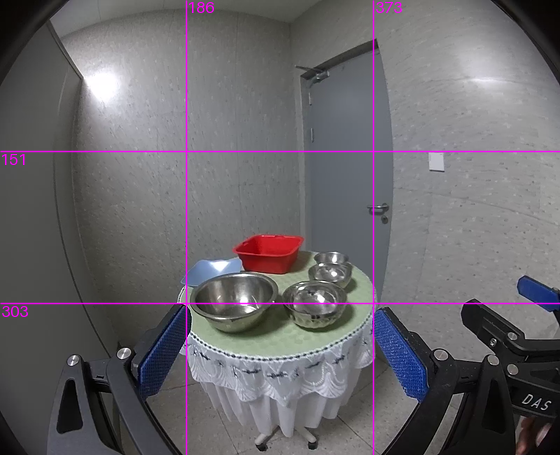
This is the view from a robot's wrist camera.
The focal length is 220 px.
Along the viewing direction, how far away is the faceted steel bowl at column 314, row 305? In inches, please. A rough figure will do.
about 24 in
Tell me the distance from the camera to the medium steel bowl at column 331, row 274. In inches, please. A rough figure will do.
about 29 in
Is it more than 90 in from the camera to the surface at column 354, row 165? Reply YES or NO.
NO
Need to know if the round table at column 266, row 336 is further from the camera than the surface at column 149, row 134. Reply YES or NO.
NO
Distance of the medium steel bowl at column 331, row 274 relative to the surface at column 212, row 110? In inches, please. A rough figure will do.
about 57 in
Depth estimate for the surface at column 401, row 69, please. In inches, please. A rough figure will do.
about 32 in
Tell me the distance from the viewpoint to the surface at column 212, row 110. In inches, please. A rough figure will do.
about 56 in
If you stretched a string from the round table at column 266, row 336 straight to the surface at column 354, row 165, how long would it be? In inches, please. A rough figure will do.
about 52 in
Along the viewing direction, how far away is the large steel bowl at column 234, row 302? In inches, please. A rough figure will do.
about 27 in
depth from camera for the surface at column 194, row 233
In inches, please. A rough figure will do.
about 63 in
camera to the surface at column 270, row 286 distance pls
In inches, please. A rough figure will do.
about 26 in
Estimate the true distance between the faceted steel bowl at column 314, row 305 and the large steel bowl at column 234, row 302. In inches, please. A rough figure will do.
about 10 in
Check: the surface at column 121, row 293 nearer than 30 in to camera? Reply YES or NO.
NO
